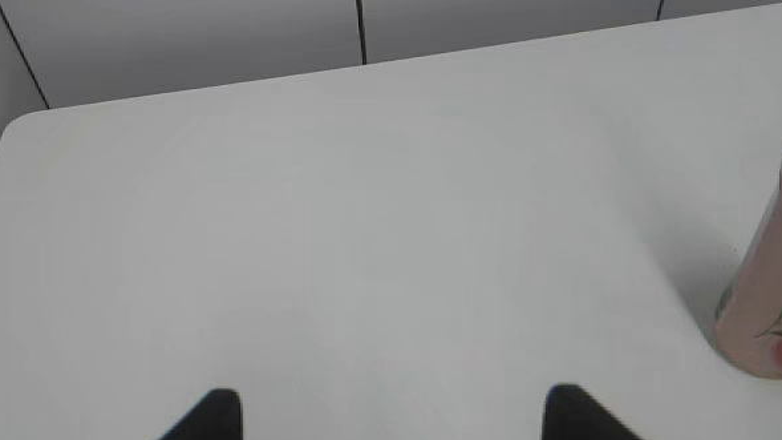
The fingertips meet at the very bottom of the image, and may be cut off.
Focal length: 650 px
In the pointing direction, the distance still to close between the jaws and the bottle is 259 mm.
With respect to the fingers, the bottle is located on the right.
